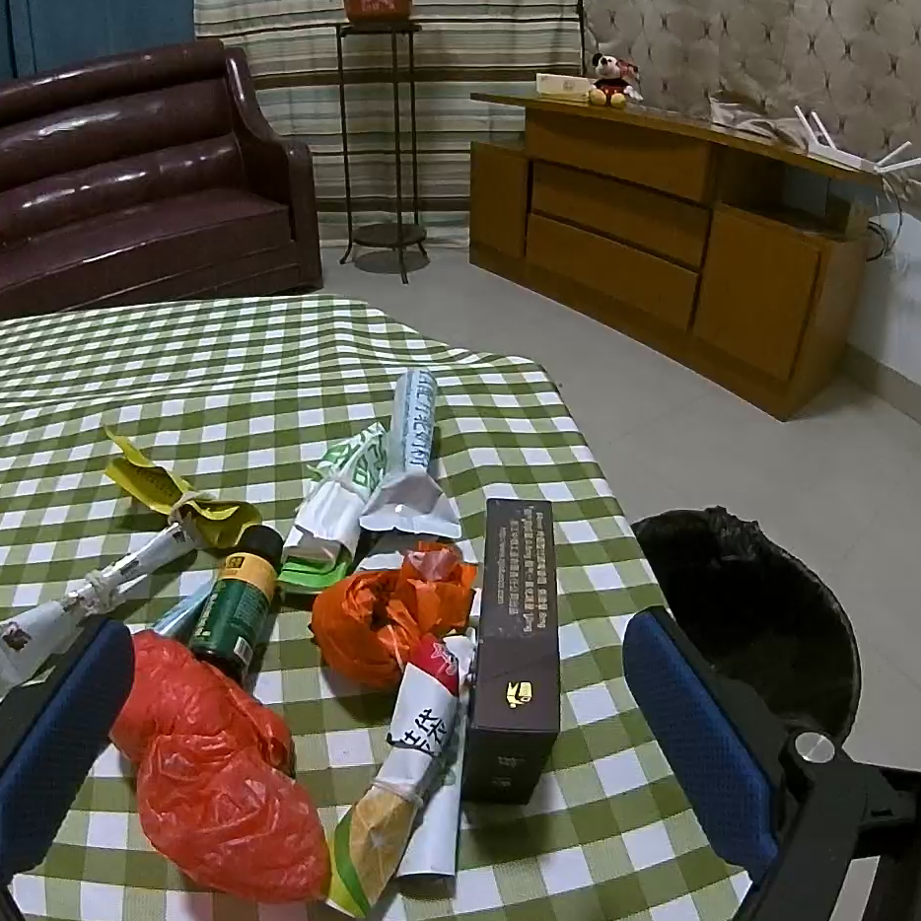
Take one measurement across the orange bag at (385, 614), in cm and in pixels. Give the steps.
Physical span: about 5.9 cm
Edge pixels: (326, 664), (458, 555)
Span in the image = sqrt((458 - 326)^2 + (664 - 555)^2) = 171 px
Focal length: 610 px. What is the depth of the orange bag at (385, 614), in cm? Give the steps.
Depth = focal length * physical span / span in the image = 610 * 5.9 / 171 = 21.0 cm
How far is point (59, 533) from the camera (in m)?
0.273
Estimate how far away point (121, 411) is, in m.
0.354
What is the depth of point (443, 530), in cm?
24.7
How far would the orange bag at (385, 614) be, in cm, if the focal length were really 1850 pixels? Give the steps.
Depth = focal length * physical span / span in the image = 1850 * 5.9 / 171 = 63.8 cm
